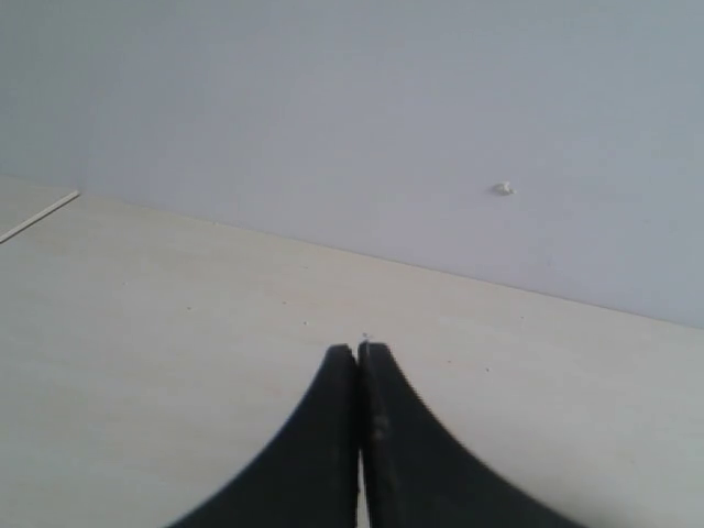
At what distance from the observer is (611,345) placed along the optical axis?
23.90 inches

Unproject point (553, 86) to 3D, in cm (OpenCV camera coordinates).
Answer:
(21.6, -16.3, 57.9)

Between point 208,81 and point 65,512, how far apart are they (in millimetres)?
453

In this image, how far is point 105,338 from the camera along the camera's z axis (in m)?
0.448

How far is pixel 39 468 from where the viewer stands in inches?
12.75

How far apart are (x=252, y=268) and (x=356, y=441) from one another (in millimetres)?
521

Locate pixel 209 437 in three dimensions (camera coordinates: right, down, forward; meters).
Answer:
(-0.096, 0.135, 0.373)

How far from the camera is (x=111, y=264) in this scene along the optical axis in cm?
55.4

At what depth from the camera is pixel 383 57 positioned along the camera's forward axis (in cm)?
58.2

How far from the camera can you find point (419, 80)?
1.932 feet

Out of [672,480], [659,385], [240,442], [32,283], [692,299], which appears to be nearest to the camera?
[240,442]

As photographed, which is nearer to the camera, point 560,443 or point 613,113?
point 560,443

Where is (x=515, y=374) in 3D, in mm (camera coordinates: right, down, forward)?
(158, 129, 520)

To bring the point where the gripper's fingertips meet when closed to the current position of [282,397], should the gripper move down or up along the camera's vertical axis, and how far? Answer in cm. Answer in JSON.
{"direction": "down", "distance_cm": 9.1}

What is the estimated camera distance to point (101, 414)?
1.227ft

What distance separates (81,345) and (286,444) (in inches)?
16.27

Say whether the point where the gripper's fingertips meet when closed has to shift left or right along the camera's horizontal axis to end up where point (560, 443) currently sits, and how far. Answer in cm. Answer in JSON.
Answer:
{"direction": "right", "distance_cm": 16.8}

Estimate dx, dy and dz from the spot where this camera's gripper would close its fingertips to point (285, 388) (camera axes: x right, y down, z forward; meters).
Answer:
(-0.053, 0.087, 0.313)

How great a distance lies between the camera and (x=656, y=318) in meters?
0.686

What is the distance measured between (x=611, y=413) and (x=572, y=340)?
0.380 feet

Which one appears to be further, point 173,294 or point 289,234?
point 289,234

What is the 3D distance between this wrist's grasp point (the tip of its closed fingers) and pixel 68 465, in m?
0.291

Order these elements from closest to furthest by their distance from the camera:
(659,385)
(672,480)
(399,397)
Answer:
(399,397) → (672,480) → (659,385)

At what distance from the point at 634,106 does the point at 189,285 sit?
0.499m

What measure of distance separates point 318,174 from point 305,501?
0.596m

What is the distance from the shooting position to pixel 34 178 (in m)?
0.692

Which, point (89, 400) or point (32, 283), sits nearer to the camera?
point (89, 400)
